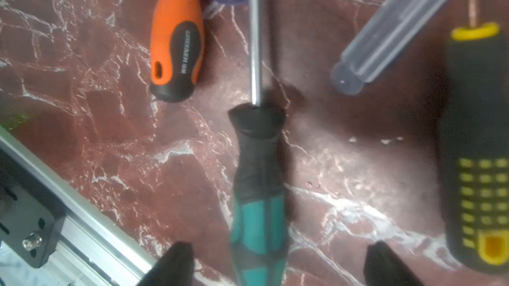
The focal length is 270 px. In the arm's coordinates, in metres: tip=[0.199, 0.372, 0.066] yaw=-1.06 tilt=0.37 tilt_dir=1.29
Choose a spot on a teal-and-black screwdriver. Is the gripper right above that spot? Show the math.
Teal-and-black screwdriver: pixel (258, 230)
Where the gripper would land: (305, 181)
Error right in the picture: about -0.016 m
Error up in the picture: about -0.010 m
Picture right, in the arm's axes = (cos(yaw), sin(yaw)) = (cos(-1.06), sin(-1.06)) = (0.489, -0.872)
Picture up, in the arm's axes = (-sin(yaw), cos(yaw)) = (0.872, 0.489)
Move = error right * picture right + error up * picture up = -0.016 * (0.489, -0.872) + (-0.010) * (0.872, 0.489) = (-0.017, 0.009) m
Target = tip + move = (0.199, 0.372) + (-0.017, 0.009) = (0.182, 0.381) m
Length of the move = sqrt((-0.017)^2 + 0.009^2) = 0.019 m
Lined up (within 0.02 m)? 0.019 < 0.02, so yes
